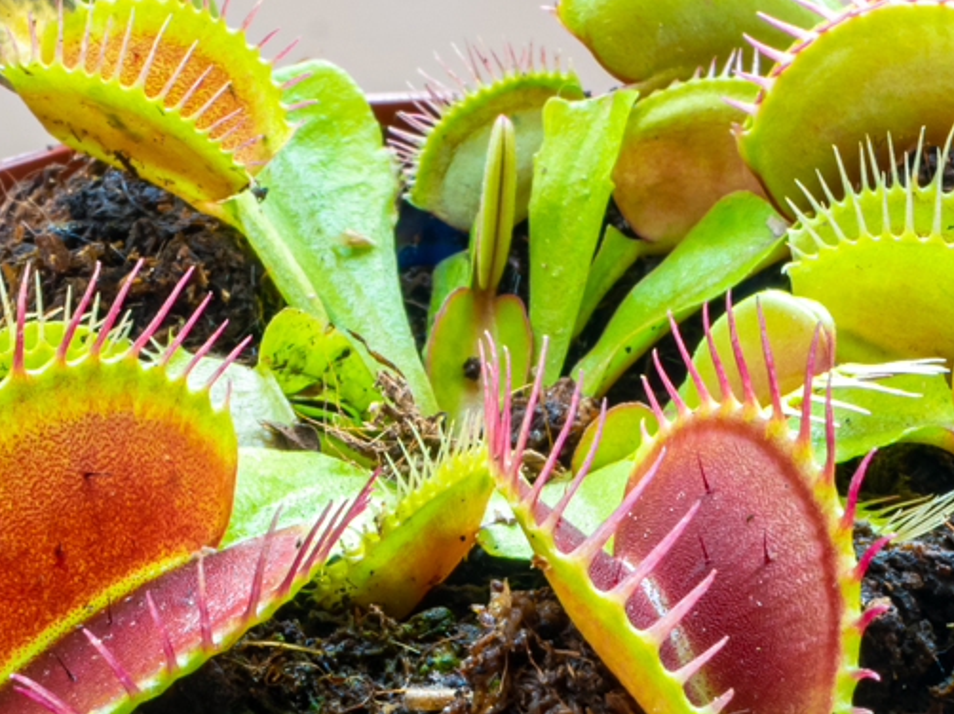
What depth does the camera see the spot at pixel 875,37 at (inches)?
5.2 in or so.
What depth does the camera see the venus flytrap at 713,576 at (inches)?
3.7 in or so.
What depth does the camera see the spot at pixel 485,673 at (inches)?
4.0 in or so.
